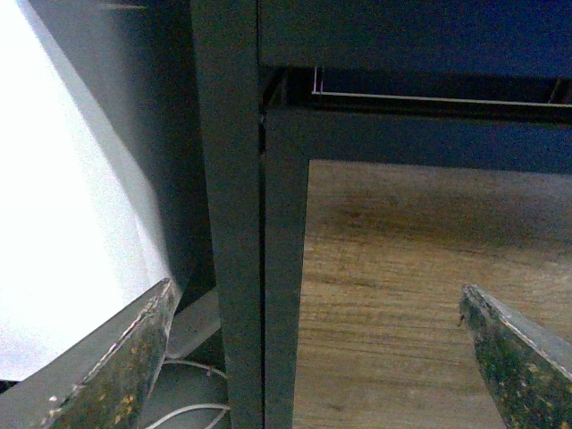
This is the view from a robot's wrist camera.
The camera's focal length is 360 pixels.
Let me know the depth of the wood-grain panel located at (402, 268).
about 10.9 inches
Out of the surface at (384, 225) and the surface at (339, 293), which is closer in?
the surface at (384, 225)
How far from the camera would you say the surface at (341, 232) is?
about 10.4 inches
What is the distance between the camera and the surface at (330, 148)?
about 8.5 inches
